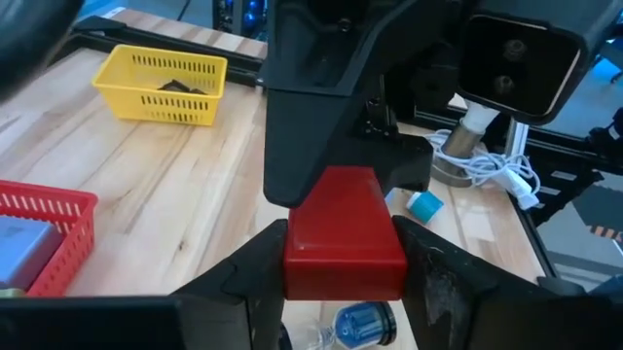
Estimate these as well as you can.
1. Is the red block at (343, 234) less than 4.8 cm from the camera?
No.
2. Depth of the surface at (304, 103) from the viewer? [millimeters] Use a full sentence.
The range from the camera to the surface at (304, 103) is 97 mm.
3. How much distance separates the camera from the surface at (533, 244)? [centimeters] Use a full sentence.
The surface at (533, 244) is at a depth of 41.3 cm.
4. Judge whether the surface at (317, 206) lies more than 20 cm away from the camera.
No.
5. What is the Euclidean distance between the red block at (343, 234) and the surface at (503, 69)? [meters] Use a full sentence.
Going straight from the red block at (343, 234) to the surface at (503, 69) covers 0.105 m.
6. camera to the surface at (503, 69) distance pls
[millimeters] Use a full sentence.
Along the camera's viewing axis, the surface at (503, 69) is 135 mm out.
